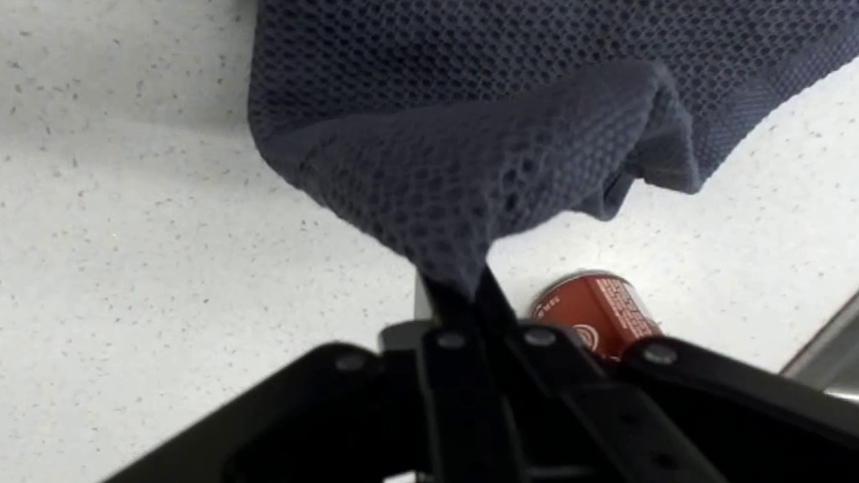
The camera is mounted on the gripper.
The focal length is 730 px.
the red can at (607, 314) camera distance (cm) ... 34
